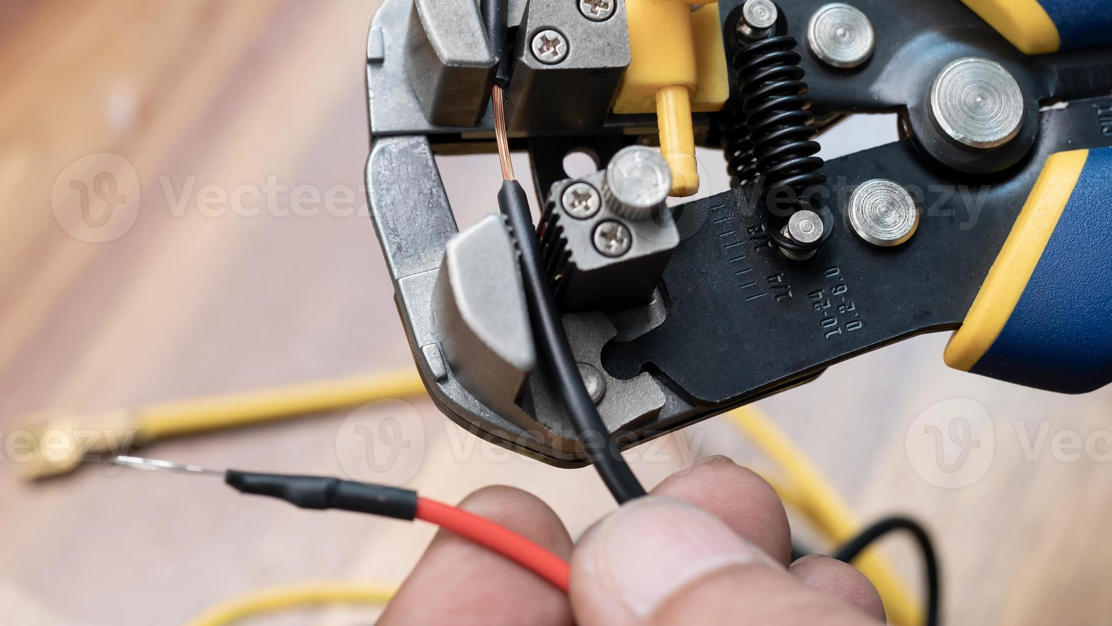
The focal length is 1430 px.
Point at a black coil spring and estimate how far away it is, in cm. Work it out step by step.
Pixel: (775, 126)
Endpoints: (763, 39), (785, 215)
Size in pixels = √((785 − 763)² + (215 − 39)²) = 177 px
Real size ≈ 2.0 cm
Distance from the camera = focal length × real size ÷ size in pixels = 1430 × 2.0 ÷ 177 = 16.2 cm
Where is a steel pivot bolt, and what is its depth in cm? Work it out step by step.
Pixel: (978, 102)
Endpoints: (940, 74), (1017, 133)
Size in pixels = √((1017 − 940)² + (133 − 74)²) = 97 px
Real size ≈ 1.1 cm
Distance from the camera = focal length × real size ÷ size in pixels = 1430 × 1.1 ÷ 97 = 16.2 cm
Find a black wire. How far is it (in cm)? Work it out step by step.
Pixel: (562, 354)
Endpoints: (502, 187), (619, 499)
Size in pixels = √((619 − 502)² + (499 − 187)²) = 333 px
Real size ≈ 3.5 cm
Distance from the camera = focal length × real size ÷ size in pixels = 1430 × 3.5 ÷ 333 = 15.0 cm
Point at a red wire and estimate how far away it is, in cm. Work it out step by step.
Pixel: (495, 540)
Endpoints: (417, 501), (568, 575)
Size in pixels = √((568 − 417)² + (575 − 501)²) = 168 px
Real size ≈ 1.9 cm
Distance from the camera = focal length × real size ÷ size in pixels = 1430 × 1.9 ÷ 168 = 16.2 cm
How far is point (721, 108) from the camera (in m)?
0.167
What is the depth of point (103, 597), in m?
0.246
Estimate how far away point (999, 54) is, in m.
0.174
